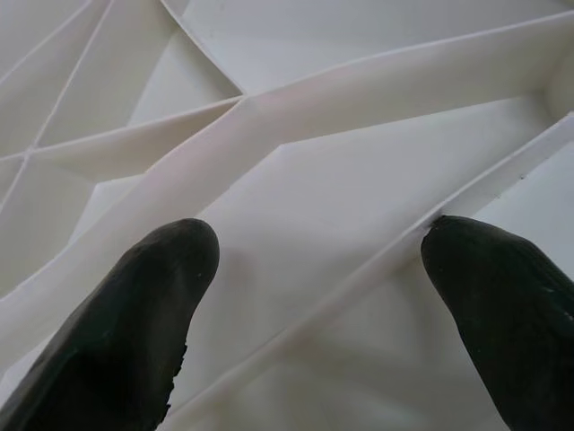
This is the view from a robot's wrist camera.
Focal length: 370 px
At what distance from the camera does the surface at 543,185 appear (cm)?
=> roughly 10.1 centimetres
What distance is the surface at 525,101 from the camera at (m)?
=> roughly 0.106 metres
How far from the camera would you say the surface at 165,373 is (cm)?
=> roughly 7.1 centimetres
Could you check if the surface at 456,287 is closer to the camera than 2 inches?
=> no
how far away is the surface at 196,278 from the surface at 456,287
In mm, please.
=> roughly 60 millimetres
